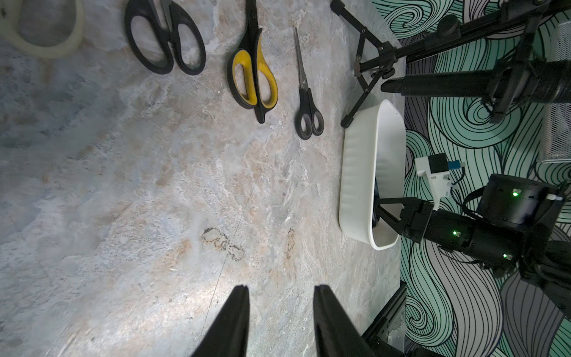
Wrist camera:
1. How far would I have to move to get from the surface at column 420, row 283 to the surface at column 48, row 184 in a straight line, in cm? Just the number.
88
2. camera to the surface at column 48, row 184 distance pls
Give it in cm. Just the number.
12
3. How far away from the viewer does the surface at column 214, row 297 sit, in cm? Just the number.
20
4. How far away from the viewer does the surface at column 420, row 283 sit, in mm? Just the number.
671
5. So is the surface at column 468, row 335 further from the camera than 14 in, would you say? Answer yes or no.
Yes.
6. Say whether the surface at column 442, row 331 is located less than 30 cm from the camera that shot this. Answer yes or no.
No.
